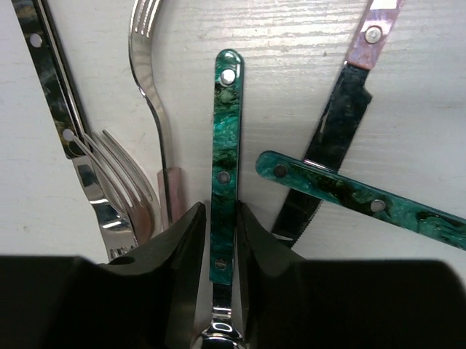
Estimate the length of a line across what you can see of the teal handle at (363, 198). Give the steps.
Actual size ≈ 1.3 cm
Endpoints: (358, 212), (368, 185)
Apparent size = √((368 − 358)² + (212 − 185)²) = 29 px
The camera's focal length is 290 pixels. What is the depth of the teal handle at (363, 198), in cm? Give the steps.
Distance from the camera = focal length × actual size / apparent size = 290 × 1.3 / 29 = 13.0 cm
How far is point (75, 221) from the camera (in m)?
0.17
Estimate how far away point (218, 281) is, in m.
0.16
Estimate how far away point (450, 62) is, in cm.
11.6
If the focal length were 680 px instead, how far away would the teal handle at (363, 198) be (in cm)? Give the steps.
Distance from the camera = focal length × actual size / apparent size = 680 × 1.3 / 29 = 30.5 cm
